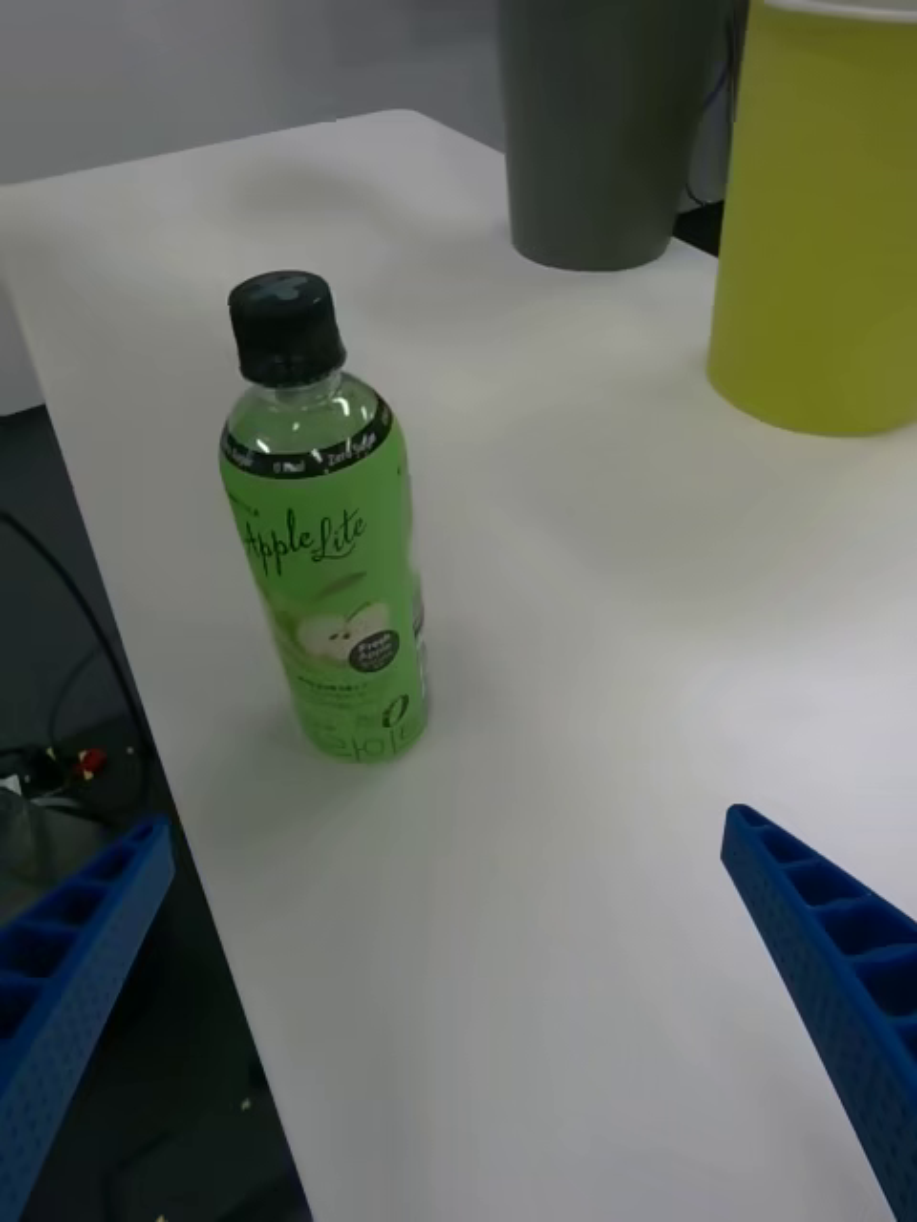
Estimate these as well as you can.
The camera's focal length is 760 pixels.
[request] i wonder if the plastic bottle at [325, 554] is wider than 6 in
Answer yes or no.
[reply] No.
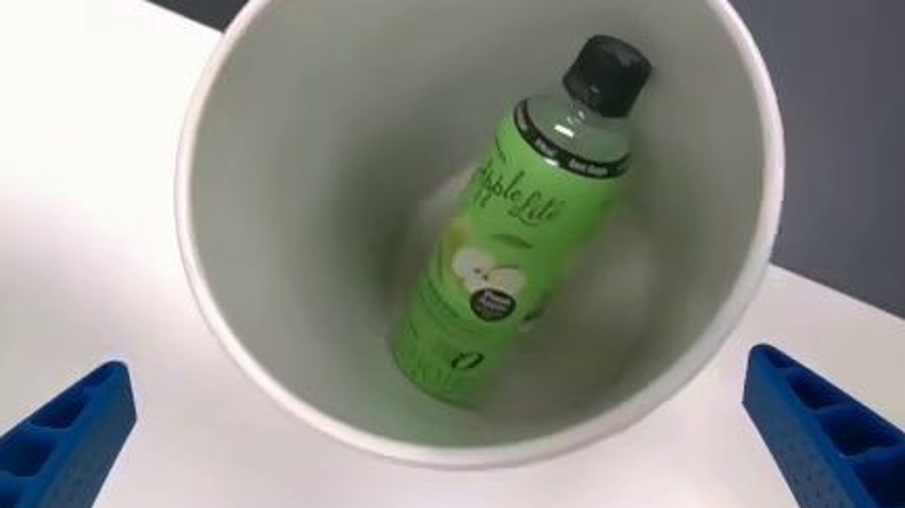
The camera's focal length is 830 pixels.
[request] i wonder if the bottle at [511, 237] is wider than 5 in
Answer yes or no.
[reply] No.
